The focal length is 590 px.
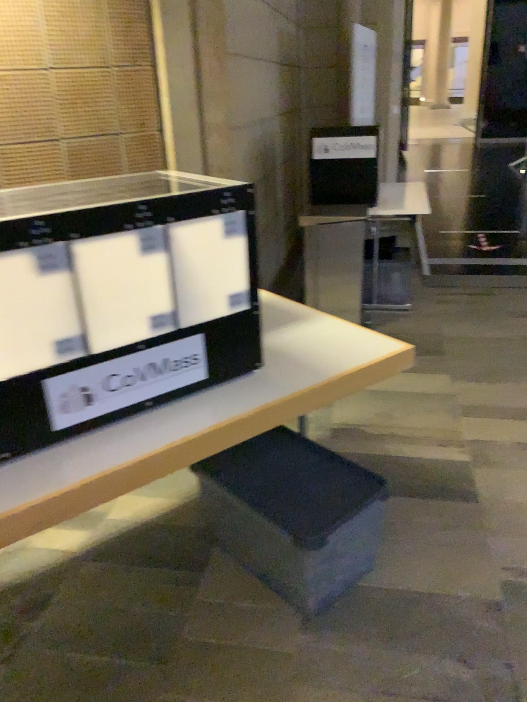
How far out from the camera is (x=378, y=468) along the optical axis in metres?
2.46

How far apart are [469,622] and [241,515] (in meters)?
0.75

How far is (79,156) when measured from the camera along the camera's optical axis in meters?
2.34

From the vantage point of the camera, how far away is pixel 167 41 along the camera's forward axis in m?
2.41

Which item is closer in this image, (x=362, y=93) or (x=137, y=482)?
(x=137, y=482)

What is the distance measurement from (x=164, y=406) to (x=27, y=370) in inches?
14.2

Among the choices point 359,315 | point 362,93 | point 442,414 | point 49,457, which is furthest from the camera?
point 362,93

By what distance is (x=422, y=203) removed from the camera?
493 centimetres

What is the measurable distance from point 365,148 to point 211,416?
117 inches

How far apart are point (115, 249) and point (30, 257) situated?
185 mm

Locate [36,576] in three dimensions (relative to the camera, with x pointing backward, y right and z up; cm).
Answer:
(-198, -77, -79)

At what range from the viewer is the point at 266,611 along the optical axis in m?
1.80

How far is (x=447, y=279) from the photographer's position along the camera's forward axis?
4758mm

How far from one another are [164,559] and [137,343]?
0.96 meters

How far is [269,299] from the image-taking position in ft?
7.11

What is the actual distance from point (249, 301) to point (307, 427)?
120cm

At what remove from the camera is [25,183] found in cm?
222

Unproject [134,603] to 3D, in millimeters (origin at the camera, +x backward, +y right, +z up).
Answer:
(-1849, -403, -820)

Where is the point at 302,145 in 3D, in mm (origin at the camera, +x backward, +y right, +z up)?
(-4953, 334, 1673)

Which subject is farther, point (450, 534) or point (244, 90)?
point (244, 90)

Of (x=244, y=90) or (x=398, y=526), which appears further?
(x=244, y=90)

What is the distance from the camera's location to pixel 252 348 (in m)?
1.62

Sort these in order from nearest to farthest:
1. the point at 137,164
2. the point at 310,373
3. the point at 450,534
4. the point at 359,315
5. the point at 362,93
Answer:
the point at 310,373 → the point at 450,534 → the point at 137,164 → the point at 359,315 → the point at 362,93
